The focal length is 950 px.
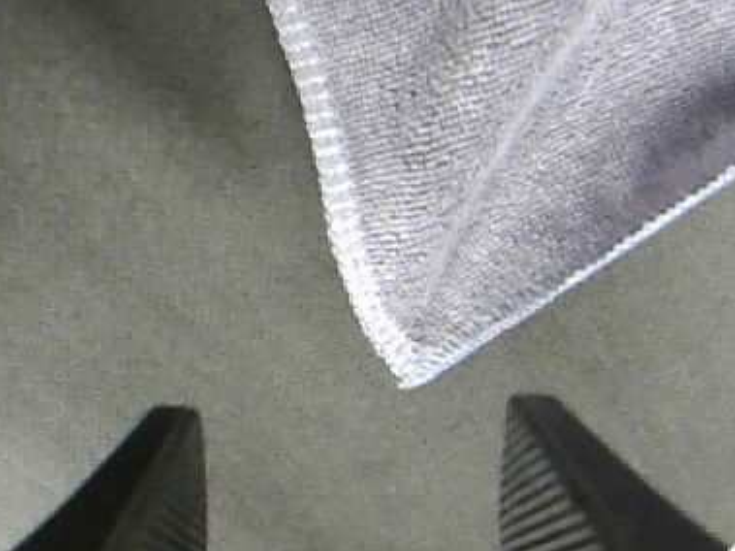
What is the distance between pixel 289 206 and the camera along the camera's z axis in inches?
7.52

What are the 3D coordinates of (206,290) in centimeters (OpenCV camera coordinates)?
(-3.4, 0.3, 20.2)

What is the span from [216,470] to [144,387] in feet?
0.098

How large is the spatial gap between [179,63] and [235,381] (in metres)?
0.076

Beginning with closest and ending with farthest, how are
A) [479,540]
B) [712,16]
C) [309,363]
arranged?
[712,16]
[309,363]
[479,540]

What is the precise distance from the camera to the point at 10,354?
21.0cm

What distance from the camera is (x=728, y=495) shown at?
23.9 centimetres

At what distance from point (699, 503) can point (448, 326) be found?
9.0cm

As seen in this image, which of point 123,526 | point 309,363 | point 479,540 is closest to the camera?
point 123,526

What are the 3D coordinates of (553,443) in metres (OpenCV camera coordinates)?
(0.020, 0.018, 0.105)

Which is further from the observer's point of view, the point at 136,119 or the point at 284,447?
the point at 284,447

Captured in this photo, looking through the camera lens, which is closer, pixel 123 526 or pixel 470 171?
pixel 123 526

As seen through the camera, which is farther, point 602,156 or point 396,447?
point 396,447

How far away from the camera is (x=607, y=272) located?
0.664ft

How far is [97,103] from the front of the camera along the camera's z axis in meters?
0.177

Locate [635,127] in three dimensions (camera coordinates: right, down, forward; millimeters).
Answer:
(50, -28, 181)

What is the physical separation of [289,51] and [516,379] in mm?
93

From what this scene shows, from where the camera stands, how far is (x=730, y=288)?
0.205 meters

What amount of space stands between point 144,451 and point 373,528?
151 millimetres

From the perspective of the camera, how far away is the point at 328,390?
0.717 ft

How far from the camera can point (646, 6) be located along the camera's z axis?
167 millimetres

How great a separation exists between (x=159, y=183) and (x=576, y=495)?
0.386ft

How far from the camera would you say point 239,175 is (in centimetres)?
18.6
